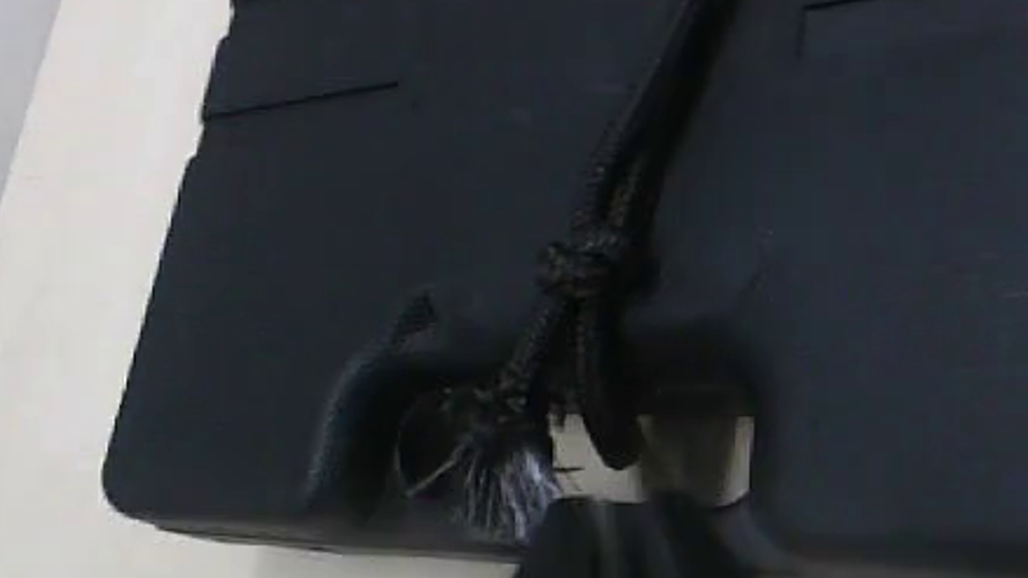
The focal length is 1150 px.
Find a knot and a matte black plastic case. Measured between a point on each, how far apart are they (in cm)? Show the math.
Knot: at (584, 265), depth ≈ 22.6 cm
Matte black plastic case: at (963, 235), depth ≈ 20.4 cm
Offset across the image ≈ 6.8 cm
Depth offset = 22.6 - 20.4 = 2.2 cm
Total distance = √(offset across the image² + depth offset²) = √(6.8² + 2.2²) = 7.1 cm
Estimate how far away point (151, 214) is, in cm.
44.3
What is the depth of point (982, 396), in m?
0.194
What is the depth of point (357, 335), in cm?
27.0
